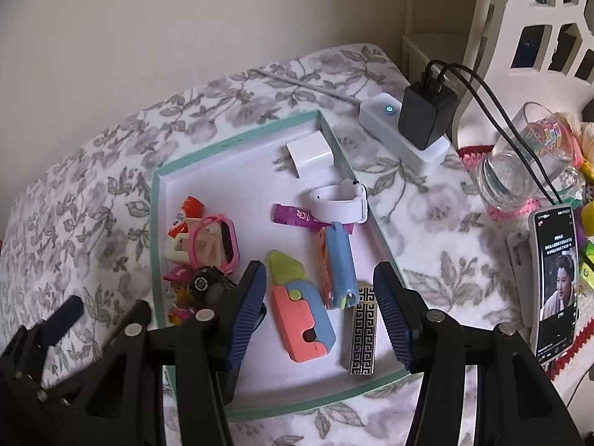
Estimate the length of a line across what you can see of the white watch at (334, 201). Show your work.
True span ≈ 5.1 cm
Opposite edges: (310, 202), (367, 200)
Apparent span = sqrt((367 - 310)^2 + (202 - 200)^2) = 57 px
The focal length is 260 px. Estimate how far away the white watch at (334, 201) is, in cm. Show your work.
Distance = focal length * true span / apparent span = 260 * 5.1 / 57 = 23.3 cm
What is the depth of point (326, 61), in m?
0.404
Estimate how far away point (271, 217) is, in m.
0.266
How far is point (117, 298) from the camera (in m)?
0.235
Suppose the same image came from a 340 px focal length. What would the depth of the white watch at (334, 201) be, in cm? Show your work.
Distance = focal length * true span / apparent span = 340 * 5.1 / 57 = 30.4 cm
